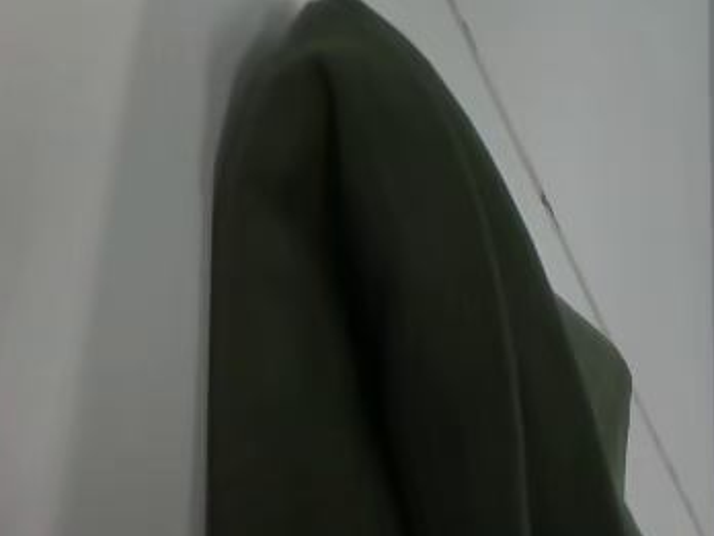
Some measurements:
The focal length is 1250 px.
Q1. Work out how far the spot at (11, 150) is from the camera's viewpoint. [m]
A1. ~0.19 m

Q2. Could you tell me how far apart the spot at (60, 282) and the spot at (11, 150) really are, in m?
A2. ~0.02 m

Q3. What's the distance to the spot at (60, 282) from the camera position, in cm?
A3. ~20 cm

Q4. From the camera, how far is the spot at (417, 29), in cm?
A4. ~38 cm

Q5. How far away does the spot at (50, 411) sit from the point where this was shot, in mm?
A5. ~196 mm

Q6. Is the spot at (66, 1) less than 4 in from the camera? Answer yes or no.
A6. no

